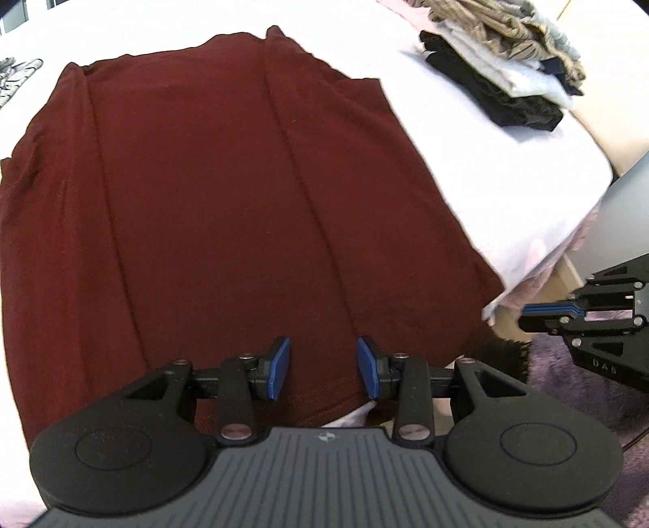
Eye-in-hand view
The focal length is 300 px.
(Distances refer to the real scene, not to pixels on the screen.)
pixel (176,55) distance from pixel (282,139)	22.9 centimetres
pixel (239,260) or pixel (268,19) farther away	Pixel (268,19)
true distance pixel (203,102) to pixel (239,260)	17.6 centimetres
distance from camera to pixel (203,102)	23.9 centimetres
further back: pixel (91,287) or pixel (282,139)	Pixel (282,139)
point-to-point distance pixel (268,19)–pixel (91,287)	50.9 centimetres
pixel (176,55) distance to camera	27.7 centimetres
pixel (112,337) z-depth	14.1 centimetres
